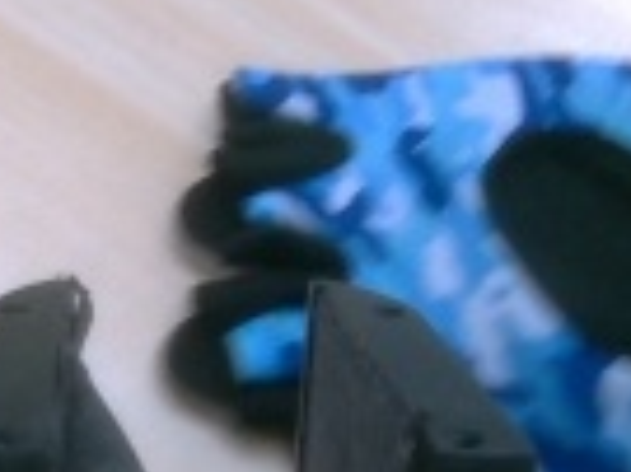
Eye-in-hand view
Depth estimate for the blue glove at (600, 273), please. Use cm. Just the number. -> 17.3
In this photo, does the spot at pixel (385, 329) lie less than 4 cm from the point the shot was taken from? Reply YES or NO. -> NO
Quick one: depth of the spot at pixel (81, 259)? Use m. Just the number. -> 0.174
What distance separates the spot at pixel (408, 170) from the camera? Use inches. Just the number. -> 7.1
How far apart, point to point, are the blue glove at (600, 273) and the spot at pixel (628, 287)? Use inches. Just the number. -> 0.2
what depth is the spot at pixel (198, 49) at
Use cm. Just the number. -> 20.7
